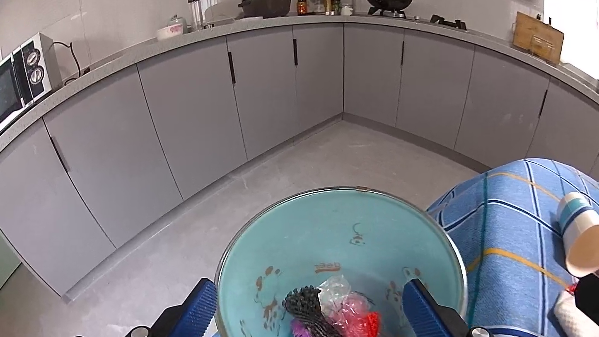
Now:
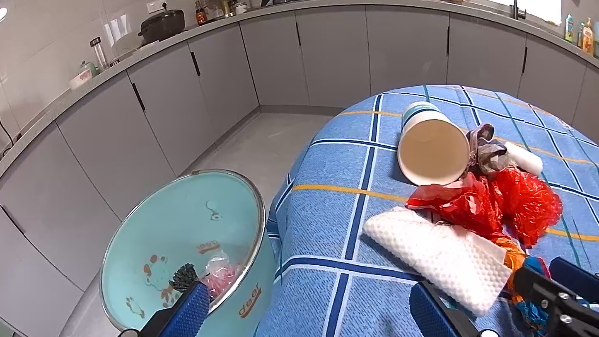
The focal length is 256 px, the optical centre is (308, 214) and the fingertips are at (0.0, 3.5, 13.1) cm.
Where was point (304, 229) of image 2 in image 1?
[511, 300]
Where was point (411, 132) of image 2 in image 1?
[588, 232]
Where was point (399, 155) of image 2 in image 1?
[568, 245]
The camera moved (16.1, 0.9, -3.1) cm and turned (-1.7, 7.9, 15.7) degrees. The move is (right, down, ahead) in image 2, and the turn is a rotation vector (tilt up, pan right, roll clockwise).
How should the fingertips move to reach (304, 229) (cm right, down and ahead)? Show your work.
Same point in image 1: (511, 300)
Lens distortion: too large to triangulate
Depth ≈ 20.8 cm
Right of the camera = (x - centre x) * depth / focal length = (304 - 308) * 20.8 / 256 = -0.3 cm
Down from the camera = (y - centre y) * depth / focal length = (229 - 214) * 20.8 / 256 = 1.2 cm
Offset = (right, down, depth) - fingertips = (-0.3, 1.2, 20.8) - (0.0, 3.5, 13.1) = (-0.3, -2.3, 7.7) cm
Between the fingers? no
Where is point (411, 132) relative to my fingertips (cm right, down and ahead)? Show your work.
Same point in image 1: (588, 232)
Lens distortion: too large to triangulate
Depth ≈ 19.9 cm
Right of the camera ≈ 8.8 cm
Down from the camera ≈ -7.0 cm
Offset = (right, down, depth) - fingertips = (8.8, -7.0, 19.9) - (0.0, 3.5, 13.1) = (8.8, -10.5, 6.8) cm
Between the fingers? no
